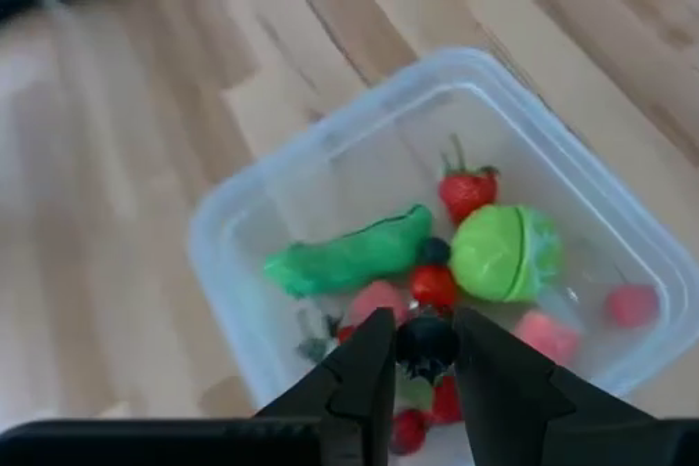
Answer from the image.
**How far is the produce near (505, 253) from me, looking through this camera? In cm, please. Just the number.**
20.7

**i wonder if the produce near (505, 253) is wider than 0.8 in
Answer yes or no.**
Yes

